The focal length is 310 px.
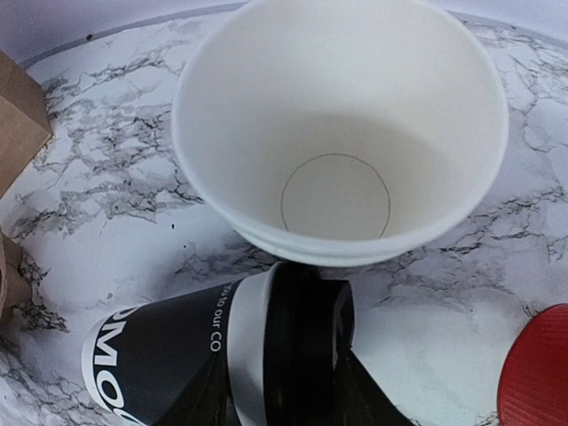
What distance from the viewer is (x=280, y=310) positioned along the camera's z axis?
8.5 cm

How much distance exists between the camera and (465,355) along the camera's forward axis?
149 millimetres

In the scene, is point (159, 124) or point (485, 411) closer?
point (485, 411)

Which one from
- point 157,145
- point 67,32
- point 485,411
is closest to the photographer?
point 485,411

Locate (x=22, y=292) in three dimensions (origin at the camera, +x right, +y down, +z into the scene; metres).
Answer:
(-0.222, 0.072, 0.198)

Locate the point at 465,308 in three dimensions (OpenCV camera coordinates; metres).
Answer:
(0.116, 0.060, 0.157)

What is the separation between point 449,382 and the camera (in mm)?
146

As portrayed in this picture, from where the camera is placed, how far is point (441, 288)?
0.538ft

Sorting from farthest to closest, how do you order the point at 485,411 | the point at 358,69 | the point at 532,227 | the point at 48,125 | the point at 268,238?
the point at 48,125 > the point at 532,227 > the point at 485,411 > the point at 358,69 > the point at 268,238

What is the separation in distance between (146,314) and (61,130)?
0.847 feet

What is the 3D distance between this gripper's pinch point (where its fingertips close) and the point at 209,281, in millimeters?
105

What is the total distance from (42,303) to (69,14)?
1.198 feet

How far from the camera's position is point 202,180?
0.07 metres

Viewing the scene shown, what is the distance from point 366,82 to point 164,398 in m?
0.14

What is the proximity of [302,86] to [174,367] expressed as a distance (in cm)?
10.8

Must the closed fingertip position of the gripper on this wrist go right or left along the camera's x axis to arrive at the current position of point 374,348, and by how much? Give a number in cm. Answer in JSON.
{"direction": "right", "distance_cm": 5.7}

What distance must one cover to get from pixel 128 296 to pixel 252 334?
0.495 ft

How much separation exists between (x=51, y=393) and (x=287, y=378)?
24.8 cm

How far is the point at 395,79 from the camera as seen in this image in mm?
93

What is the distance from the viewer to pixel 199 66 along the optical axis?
0.08 meters

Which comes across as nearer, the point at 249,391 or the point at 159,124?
the point at 249,391

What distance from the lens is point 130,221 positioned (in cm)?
21.2

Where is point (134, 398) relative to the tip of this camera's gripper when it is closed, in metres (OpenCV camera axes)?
(-0.060, 0.025, 0.007)

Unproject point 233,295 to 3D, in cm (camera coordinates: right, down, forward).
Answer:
(-1.4, 2.8, 9.8)

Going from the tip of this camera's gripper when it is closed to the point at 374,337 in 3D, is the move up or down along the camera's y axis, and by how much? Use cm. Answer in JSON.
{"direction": "down", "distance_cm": 2.3}

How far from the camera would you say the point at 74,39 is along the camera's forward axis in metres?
0.33

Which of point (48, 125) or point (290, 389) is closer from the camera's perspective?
point (290, 389)
